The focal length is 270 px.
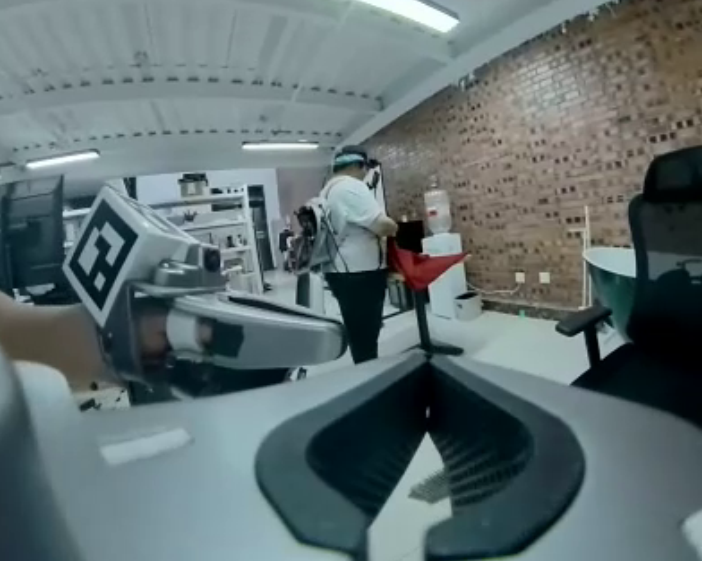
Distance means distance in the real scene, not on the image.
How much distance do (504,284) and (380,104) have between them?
9.755 feet

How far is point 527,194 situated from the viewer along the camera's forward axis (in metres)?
1.785

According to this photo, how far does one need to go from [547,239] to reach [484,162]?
91.7cm

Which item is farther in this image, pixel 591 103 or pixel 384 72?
pixel 384 72

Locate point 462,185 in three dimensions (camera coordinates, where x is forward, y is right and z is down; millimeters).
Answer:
(2387, 1081, -929)

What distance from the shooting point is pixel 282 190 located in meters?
4.753

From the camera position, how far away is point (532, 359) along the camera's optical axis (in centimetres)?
154.1

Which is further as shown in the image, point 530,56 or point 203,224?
point 203,224

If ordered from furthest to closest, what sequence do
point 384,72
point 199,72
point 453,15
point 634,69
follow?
point 384,72
point 199,72
point 453,15
point 634,69

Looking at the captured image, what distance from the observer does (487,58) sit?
166.4cm

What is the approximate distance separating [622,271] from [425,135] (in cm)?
241.8

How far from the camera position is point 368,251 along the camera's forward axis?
4.787ft

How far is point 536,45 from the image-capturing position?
125.1 centimetres

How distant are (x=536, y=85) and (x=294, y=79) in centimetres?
261.4

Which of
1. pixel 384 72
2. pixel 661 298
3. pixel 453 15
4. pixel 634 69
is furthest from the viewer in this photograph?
pixel 384 72

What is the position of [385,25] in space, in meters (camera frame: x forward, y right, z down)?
(1.686, 0.155, -2.128)

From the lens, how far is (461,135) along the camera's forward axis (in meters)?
2.222

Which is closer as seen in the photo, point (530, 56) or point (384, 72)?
point (530, 56)

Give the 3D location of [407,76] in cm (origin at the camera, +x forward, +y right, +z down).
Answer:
(266.6, 56.1, -246.9)

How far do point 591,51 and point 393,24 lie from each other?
1.673m

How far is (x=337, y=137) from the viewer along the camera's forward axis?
4.630 meters

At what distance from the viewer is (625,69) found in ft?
2.563

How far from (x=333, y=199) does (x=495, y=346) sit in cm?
156.0
